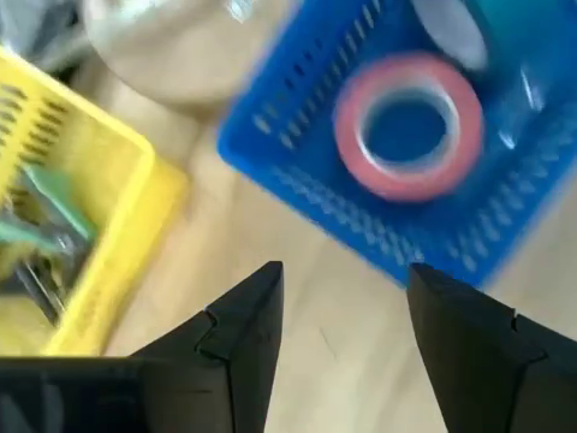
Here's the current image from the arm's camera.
Can you tell how far the pink tape roll @ 408,125 is from the camera? (Unit: cm) Answer: 16.9
Estimate the distance from the camera to the spot at 172,37. (Unit: cm) Answer: 18.7
How far into the scene is the spot at 254,267, counting from the camera? (Unit: cm) Answer: 20.9
Which of these is closer to the viewer: the spot at 308,237 or the spot at 479,245? Answer: spot at 479,245
In three-dimensional space, how far apart are the spot at 479,245 and the spot at 384,342? (Unit: cm) Answer: 8.1
What's the 3D distance the spot at 172,37 to the pink tape roll @ 408,125? (Unit: cm) Answer: 11.7
Calculate the distance from the spot at 308,237 to the spot at 503,100. (Unit: cm) Answer: 11.2
Is the spot at 298,208 or the spot at 384,342 the nearer one? Answer: spot at 298,208
